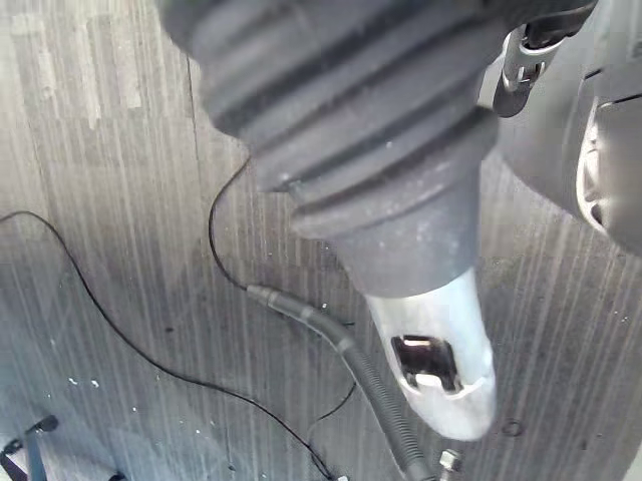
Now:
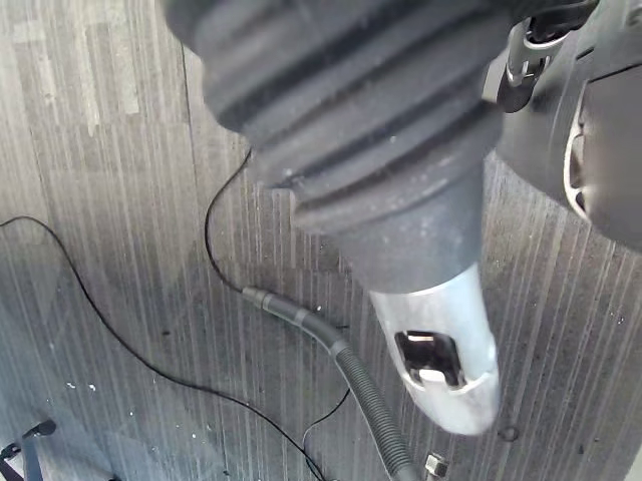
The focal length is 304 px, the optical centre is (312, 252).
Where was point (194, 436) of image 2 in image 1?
[197, 432]
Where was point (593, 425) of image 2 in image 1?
[595, 421]
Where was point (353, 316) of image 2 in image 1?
[358, 314]
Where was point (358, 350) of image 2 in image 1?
[364, 347]
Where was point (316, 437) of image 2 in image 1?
[321, 433]
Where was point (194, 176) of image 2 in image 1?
[198, 172]
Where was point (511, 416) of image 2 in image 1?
[515, 411]
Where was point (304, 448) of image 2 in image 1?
[309, 443]
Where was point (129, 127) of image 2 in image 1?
[131, 122]
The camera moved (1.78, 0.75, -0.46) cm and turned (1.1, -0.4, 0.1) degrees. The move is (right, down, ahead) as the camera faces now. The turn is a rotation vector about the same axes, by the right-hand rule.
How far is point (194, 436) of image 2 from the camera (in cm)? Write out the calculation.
Match in image 1: (197, 432)
Lens distortion: small
Without the rotation = (197, 432) rotated by (-1.1, 0.4, -0.1) degrees = (198, 440)
Disparity in x = 198 - 194 = 4 px, too small to triangulate
Depth ≈ 97.5 cm
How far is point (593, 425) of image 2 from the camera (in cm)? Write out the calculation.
Match in image 1: (595, 421)
Lens distortion: small
Without the rotation = (595, 421) rotated by (-1.1, 0.4, -0.1) degrees = (602, 429)
Disparity in x = 602 - 593 = 9 px, too small to triangulate
Depth ≈ 68.5 cm
